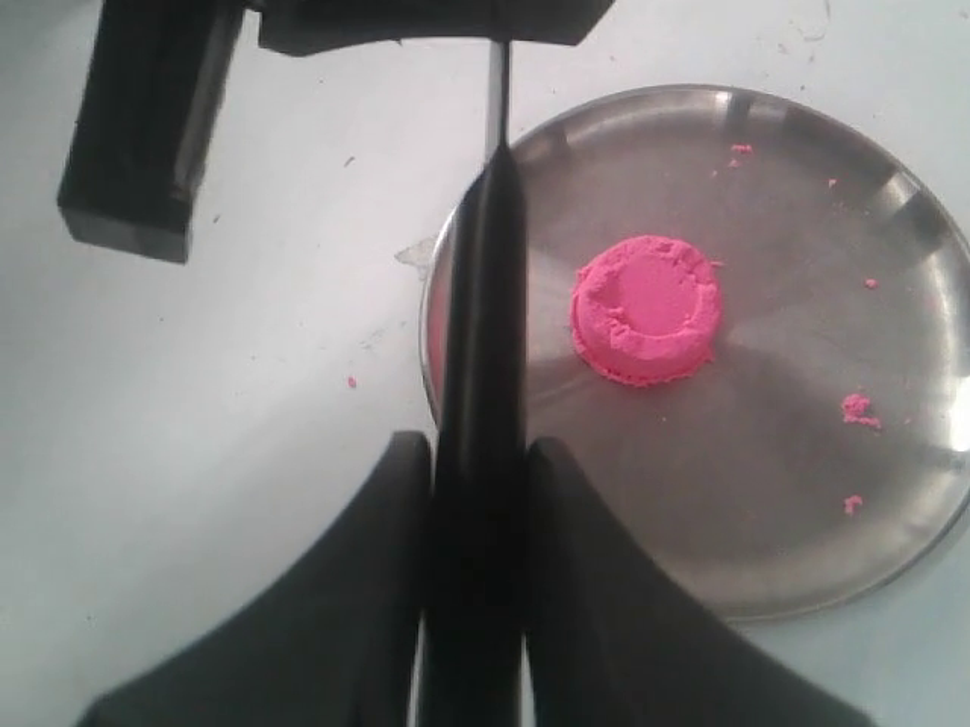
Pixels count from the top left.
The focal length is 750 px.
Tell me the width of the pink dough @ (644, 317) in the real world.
6.7 cm.
